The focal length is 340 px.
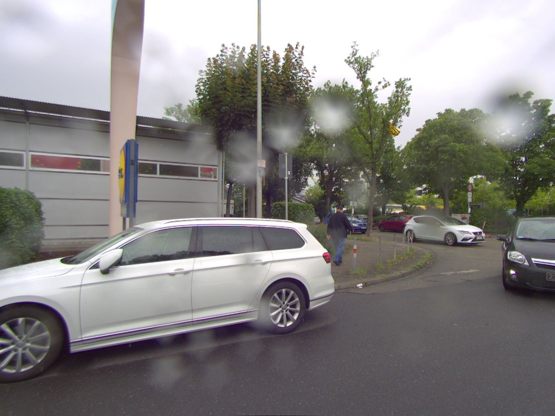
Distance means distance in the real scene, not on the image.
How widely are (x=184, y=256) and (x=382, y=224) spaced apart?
27634 mm

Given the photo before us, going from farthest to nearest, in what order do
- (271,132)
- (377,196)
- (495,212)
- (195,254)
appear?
(377,196)
(495,212)
(271,132)
(195,254)

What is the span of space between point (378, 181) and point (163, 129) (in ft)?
86.7

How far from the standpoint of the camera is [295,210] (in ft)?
58.7

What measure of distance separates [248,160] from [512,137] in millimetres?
22362

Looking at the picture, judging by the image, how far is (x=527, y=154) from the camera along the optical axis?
2706 cm

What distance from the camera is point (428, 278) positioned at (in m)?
8.05

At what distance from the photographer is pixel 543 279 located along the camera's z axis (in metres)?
6.40

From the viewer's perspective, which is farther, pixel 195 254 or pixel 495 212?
pixel 495 212

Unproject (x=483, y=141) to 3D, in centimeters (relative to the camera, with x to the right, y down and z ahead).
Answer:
(1417, -439, 2347)

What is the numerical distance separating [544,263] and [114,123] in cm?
1089

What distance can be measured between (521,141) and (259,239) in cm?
2712

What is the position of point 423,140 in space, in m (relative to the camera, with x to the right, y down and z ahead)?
(9.85, -4.35, 23.03)

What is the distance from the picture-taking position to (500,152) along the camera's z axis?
2416 centimetres

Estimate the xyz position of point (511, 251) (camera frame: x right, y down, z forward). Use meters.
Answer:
(4.78, 0.85, 6.95)

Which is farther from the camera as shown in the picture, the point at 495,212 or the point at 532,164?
the point at 495,212

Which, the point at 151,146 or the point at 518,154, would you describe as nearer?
the point at 151,146

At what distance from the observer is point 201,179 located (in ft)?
52.8

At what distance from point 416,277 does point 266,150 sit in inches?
212

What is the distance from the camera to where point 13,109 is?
12447 mm

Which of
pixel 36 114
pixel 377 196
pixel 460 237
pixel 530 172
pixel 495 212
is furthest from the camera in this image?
pixel 377 196

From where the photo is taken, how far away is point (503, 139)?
80.7ft

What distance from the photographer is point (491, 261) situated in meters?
10.6
